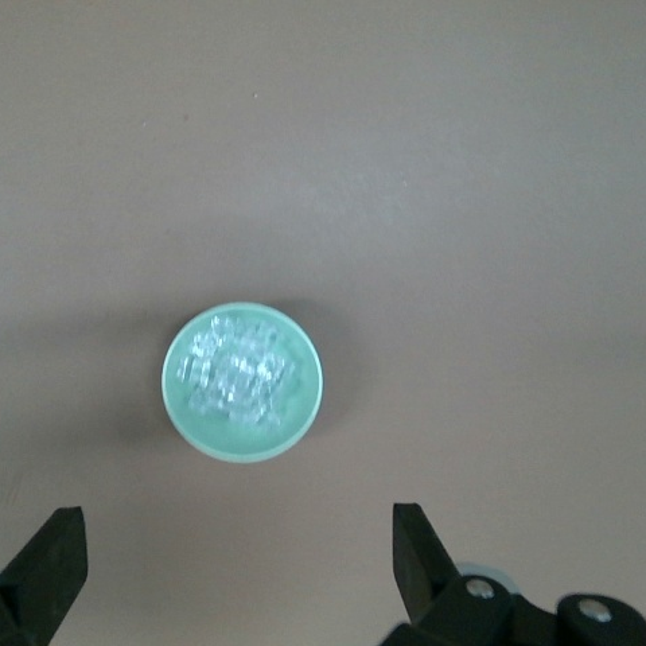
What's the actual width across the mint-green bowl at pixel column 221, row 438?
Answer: 5.4 inches.
